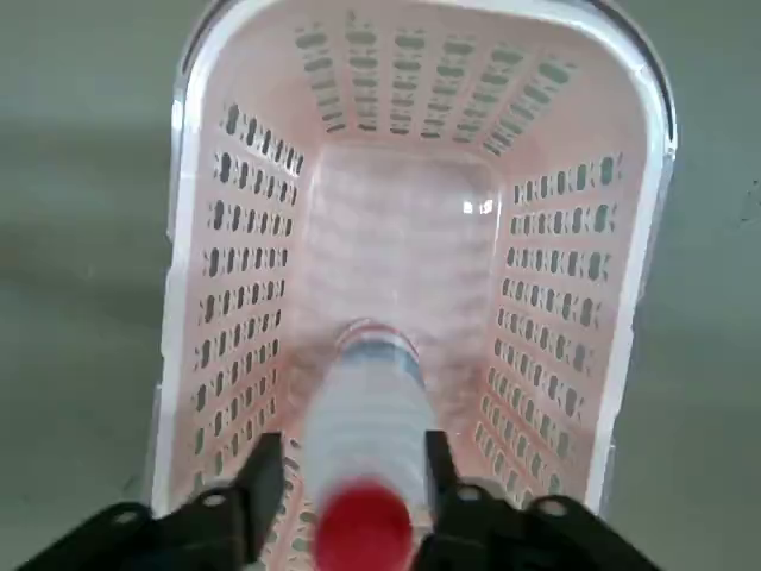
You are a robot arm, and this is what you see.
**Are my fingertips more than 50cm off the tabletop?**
no

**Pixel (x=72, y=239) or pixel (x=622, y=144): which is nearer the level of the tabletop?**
pixel (x=72, y=239)

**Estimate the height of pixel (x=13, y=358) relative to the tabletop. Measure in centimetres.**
0.0cm

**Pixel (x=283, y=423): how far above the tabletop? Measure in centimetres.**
1.8cm

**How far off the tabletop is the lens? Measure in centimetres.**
36.5cm

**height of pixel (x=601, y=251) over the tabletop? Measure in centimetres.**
15.4cm

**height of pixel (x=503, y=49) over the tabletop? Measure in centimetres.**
15.7cm

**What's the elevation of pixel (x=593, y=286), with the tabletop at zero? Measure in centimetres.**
15.2cm

